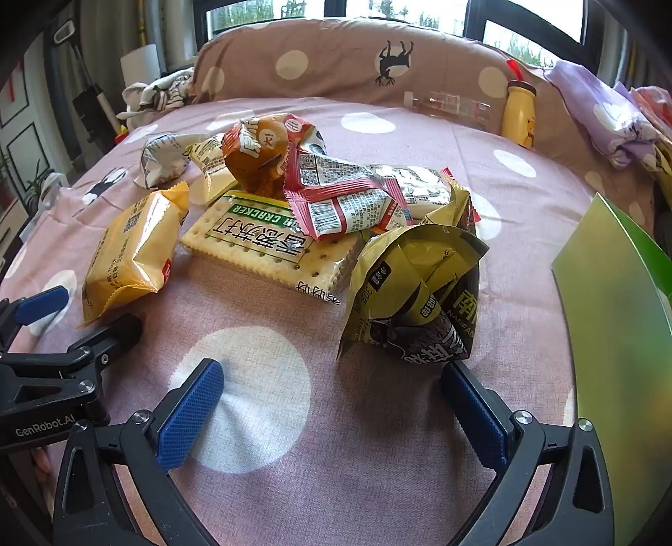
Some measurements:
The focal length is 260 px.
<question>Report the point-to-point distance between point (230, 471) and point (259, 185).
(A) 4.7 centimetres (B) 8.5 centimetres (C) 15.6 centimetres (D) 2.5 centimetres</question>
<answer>C</answer>
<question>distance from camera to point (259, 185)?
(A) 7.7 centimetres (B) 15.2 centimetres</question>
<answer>B</answer>
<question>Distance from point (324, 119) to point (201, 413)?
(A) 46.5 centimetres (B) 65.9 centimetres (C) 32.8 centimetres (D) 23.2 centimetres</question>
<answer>C</answer>
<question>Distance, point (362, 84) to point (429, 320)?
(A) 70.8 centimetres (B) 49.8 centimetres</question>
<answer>B</answer>
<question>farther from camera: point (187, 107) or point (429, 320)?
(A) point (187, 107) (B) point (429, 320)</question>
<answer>A</answer>
